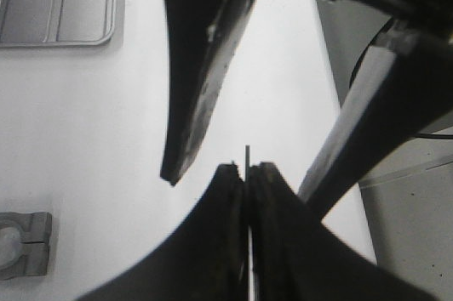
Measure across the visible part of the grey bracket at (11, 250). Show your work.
True size: about 3.9 cm
Endpoints: (11, 212), (11, 277)
Size in pixels = 277 - 212 = 65 px
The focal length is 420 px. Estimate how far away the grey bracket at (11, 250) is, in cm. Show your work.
Distance from the camera = focal length * true size / size in pixels = 420 * 3.9 / 65 = 25.2 cm
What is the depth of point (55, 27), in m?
0.35
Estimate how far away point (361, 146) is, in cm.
11.5
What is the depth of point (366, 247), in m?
0.29
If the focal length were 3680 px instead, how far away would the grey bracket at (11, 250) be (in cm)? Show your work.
Distance from the camera = focal length * true size / size in pixels = 3680 * 3.9 / 65 = 220.8 cm
